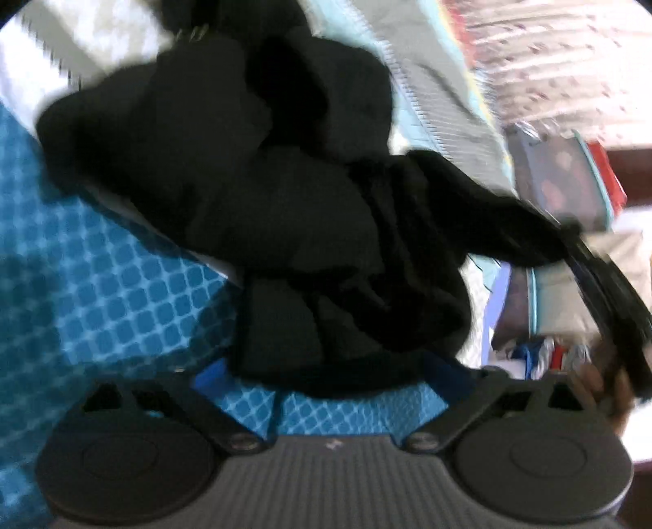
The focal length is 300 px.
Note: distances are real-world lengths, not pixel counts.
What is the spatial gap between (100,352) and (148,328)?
27mm

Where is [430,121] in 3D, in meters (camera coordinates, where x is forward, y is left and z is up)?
(0.458, -0.168, 0.272)

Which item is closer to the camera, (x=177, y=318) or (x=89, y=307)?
(x=89, y=307)

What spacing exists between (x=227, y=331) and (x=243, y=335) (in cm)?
2.6

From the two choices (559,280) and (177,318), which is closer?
(177,318)

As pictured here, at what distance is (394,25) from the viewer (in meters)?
0.35

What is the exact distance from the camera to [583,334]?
64.9 cm

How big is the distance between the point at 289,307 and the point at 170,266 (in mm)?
66

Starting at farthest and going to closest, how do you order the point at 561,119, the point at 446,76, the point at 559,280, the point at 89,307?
the point at 561,119 > the point at 559,280 > the point at 446,76 > the point at 89,307

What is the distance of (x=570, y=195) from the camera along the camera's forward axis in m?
0.87

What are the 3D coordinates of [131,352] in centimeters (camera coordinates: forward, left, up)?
(11.3, 9.2, -3.4)

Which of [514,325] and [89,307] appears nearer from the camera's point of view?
[89,307]

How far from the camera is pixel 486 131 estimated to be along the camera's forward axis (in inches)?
23.02

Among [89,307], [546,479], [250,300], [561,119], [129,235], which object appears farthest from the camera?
[561,119]

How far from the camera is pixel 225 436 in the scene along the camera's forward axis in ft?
0.20

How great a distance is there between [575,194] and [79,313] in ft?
4.36

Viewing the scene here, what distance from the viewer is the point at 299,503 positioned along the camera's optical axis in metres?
0.04

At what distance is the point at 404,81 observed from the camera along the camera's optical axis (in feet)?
1.30

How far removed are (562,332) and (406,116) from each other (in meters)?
0.75

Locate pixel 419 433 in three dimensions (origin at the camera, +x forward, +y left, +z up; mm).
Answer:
(63, -20, -36)

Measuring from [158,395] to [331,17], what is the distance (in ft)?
1.38

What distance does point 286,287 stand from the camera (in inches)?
6.64

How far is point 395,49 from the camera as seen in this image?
36.7 centimetres
